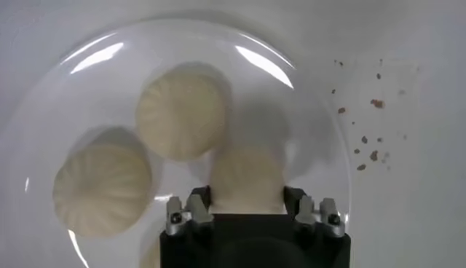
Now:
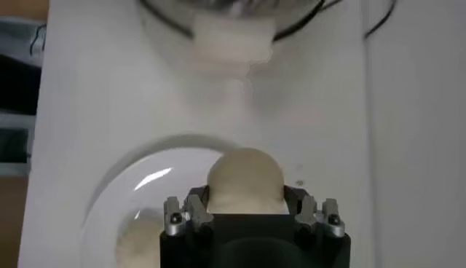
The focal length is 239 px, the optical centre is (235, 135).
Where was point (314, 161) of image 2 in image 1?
[448, 36]
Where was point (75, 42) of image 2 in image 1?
out of view
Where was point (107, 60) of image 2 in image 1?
out of view
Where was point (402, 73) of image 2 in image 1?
out of view
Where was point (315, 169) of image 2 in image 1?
[448, 52]
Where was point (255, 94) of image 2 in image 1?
out of view
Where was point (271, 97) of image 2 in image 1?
out of view
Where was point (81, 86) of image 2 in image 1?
out of view
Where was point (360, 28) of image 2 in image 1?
out of view
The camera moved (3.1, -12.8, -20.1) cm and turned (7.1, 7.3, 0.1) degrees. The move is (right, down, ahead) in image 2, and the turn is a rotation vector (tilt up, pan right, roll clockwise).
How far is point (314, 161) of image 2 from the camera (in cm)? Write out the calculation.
In image 1: (448, 36)
Lens distortion: small
Corrected for the turn = (448, 36) rotated by (-7.1, -7.3, -0.1) degrees = (392, 76)
Shift in y = 76 − 161 = -85 px
Pixels from centre = 76 − 135 = -59 px
Depth = (focal length × move down − pixels from centre × move ahead) / shift = (239 × (-12.8) − (-59) × (-20.1)) / (-85) = (-3059.2 − 1185.9) / (-85) = -4245.1 / (-85) = 49.9 cm
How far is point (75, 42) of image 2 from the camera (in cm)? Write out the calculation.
In image 1: out of view, so can't triangulate
Estimated depth ≈ 43.4 cm
